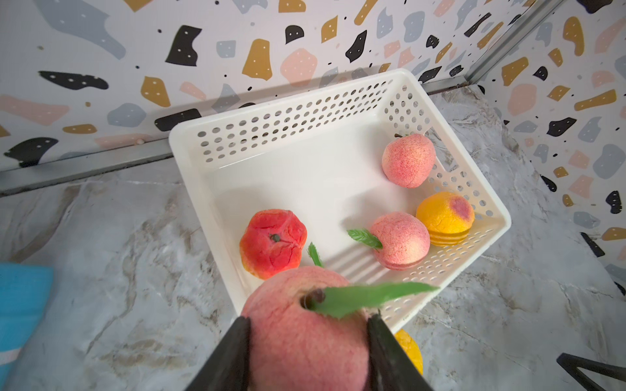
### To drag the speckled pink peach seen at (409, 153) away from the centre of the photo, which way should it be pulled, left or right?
right

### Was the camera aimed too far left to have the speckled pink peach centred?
yes

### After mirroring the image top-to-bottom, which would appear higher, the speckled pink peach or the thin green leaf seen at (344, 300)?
the thin green leaf

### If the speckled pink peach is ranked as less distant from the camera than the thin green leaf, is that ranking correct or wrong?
wrong

